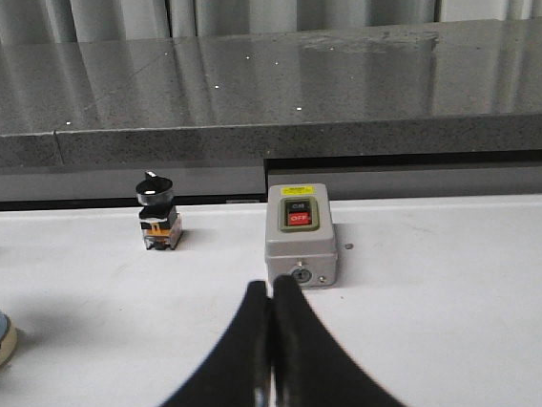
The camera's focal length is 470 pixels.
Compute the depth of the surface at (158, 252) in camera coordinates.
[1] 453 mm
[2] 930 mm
[1]
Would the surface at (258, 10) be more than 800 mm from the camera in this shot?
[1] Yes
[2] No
[1]
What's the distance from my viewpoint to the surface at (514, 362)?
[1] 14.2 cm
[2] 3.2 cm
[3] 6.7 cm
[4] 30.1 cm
[4]
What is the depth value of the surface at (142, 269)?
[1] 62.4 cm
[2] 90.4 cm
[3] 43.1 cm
[3]
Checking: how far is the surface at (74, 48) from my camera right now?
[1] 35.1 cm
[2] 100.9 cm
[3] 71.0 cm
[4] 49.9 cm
[2]
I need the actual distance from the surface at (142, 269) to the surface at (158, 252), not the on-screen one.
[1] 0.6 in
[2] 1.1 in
[2]
